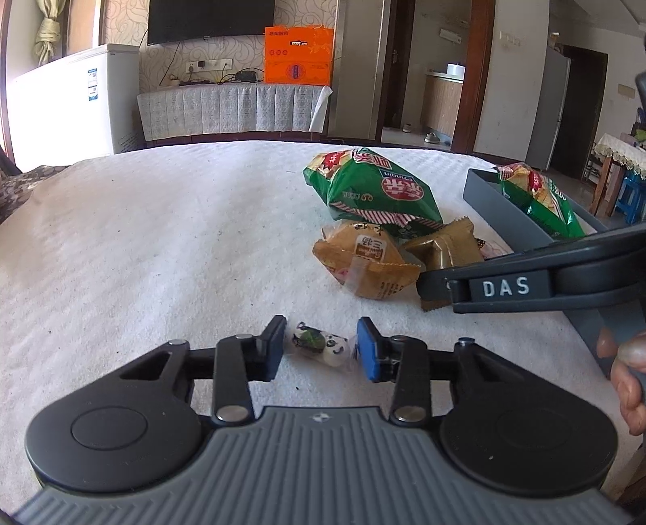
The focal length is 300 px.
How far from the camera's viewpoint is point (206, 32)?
1593 mm

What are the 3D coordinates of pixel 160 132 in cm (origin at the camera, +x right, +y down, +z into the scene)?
(-105.9, -77.5, 166.5)

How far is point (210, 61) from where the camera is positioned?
5.861ft

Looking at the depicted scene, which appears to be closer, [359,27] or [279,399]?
[279,399]

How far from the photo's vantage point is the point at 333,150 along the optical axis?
510 millimetres

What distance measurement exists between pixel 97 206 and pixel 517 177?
480mm

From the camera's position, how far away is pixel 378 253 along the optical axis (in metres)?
0.18

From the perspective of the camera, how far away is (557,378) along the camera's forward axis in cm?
13.8

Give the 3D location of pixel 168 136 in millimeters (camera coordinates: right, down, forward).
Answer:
(-1002, -750, 1693)

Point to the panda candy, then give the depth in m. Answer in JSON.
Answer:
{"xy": [320, 348], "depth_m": 0.152}

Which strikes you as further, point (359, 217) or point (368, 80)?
point (368, 80)

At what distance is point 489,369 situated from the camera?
0.252 feet

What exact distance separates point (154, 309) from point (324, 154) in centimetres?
20.3

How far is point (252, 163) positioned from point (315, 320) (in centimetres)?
30.2

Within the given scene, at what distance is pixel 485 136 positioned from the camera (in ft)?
7.89

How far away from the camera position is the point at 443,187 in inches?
15.78

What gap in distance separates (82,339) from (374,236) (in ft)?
0.67

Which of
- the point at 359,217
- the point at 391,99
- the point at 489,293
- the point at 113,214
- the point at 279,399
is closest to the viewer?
the point at 489,293
